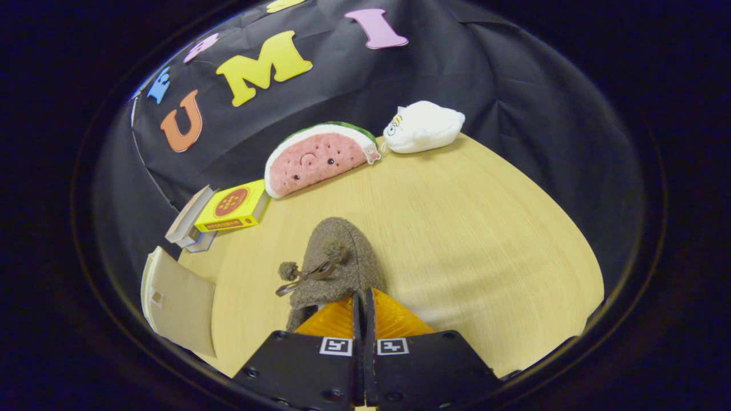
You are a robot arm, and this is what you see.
[request] How far does the camera sit from the white plush near 422,127?
[A] 343 millimeters [B] 174 millimeters
[reply] A
[request] checking depth order, the watermelon-slice plush near 314,160 or the worktop near 485,229 nearer the camera?
[A] the watermelon-slice plush [B] the worktop
[reply] B
[request] What's the depth of the yellow box near 233,206 in this frame?
[A] 410 millimeters [B] 1064 millimeters [C] 661 millimeters [D] 254 millimeters
[reply] A
[request] Which is more close to camera, the surface at 370,136 or the surface at 376,108?
[A] the surface at 370,136 [B] the surface at 376,108
[reply] A
[request] What's the camera depth reading for the surface at 260,197?
[A] 106 millimeters [B] 213 millimeters [C] 428 millimeters
[reply] C
[request] How far is the watermelon-slice plush near 314,160 away from the white plush near 422,127?
[A] 124 millimeters [B] 249 millimeters [C] 62 millimeters [D] 500 millimeters
[reply] B
[request] Give me the difference in range between the surface at 326,156 and the surface at 451,265, the first being farther.
[A] 103 millimeters [B] 349 millimeters [C] 56 millimeters [D] 190 millimeters
[reply] D
[request] How far into the scene is the surface at 358,173, counting from the camera?
[A] 107 millimeters [B] 416 millimeters [C] 211 millimeters
[reply] B
